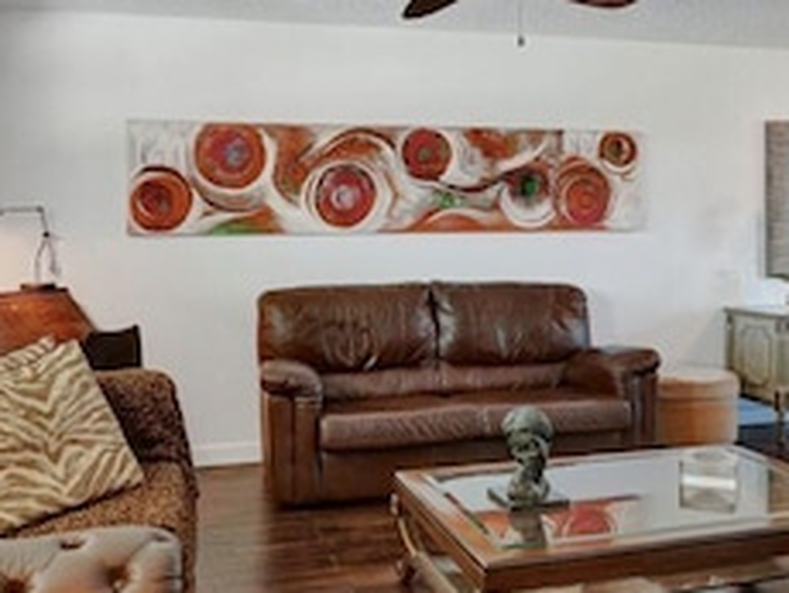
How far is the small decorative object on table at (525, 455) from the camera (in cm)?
283.8
